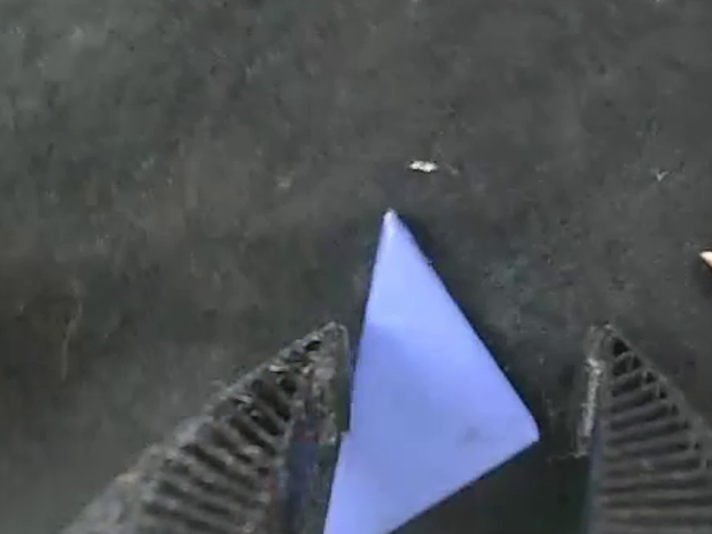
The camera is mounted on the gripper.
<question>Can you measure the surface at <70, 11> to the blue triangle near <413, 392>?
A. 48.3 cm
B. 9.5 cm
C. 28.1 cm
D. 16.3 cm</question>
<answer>B</answer>
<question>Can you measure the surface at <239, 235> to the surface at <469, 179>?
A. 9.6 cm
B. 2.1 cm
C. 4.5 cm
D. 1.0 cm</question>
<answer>C</answer>
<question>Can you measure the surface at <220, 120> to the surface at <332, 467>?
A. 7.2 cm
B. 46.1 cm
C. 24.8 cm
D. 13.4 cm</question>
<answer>A</answer>
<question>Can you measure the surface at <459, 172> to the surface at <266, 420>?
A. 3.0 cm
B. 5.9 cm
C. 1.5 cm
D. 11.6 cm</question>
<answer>B</answer>
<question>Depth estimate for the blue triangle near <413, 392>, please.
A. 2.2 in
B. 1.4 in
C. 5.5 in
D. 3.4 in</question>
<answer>C</answer>
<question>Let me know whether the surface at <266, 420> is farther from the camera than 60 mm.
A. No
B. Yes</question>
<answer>B</answer>
